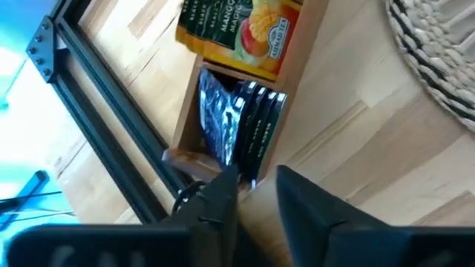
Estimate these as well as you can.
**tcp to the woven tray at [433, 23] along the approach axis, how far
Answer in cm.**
Around 9.3 centimetres

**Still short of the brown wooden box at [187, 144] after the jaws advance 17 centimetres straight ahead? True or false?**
False

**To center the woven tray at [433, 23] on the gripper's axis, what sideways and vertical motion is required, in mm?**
Right 130 millimetres and up 73 millimetres

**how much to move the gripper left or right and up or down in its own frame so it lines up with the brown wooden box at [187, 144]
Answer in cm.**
Left 5.6 centimetres and down 2.4 centimetres

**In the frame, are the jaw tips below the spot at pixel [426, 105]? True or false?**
True

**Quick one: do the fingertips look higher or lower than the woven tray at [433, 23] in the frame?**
Lower

